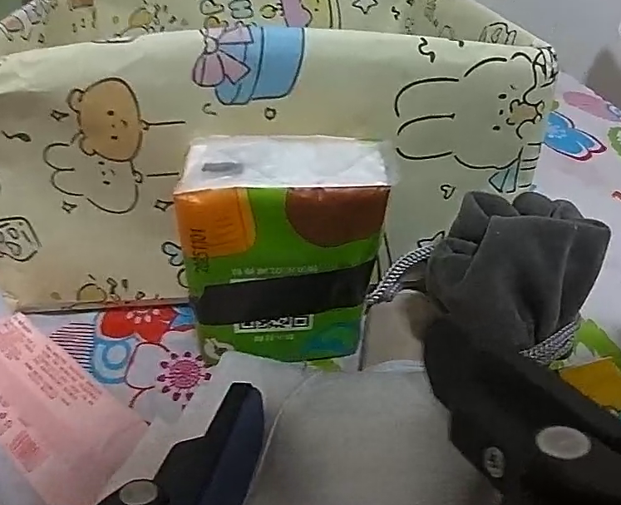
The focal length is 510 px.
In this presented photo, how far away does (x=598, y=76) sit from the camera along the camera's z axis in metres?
0.770

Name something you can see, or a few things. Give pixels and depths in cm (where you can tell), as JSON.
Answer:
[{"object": "grey drawstring pouch", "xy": [508, 264], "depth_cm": 12.8}, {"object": "pale yellow cartoon-print box", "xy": [119, 149], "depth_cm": 13.2}, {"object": "pink packet", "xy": [34, 396], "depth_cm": 13.7}, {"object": "white face mask", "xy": [359, 504]}]

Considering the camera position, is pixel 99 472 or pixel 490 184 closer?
pixel 99 472

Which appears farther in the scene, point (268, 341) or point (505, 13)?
point (505, 13)

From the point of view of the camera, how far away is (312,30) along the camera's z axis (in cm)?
12.4

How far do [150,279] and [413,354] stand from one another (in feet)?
0.294

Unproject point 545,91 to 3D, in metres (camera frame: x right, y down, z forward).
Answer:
(0.072, -0.051, 0.141)

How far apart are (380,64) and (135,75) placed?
2.52 inches

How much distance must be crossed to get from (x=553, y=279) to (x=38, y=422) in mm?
155

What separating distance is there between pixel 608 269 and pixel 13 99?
0.240 meters

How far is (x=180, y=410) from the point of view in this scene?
149 mm

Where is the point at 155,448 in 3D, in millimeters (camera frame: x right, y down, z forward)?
(-42, 51, 125)

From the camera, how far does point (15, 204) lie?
0.462 feet

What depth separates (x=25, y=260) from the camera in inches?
6.09

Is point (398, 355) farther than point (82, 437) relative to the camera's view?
Yes

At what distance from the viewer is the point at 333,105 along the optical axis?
0.440ft

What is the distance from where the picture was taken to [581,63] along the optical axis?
0.747 metres

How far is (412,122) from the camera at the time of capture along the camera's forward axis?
0.141 meters
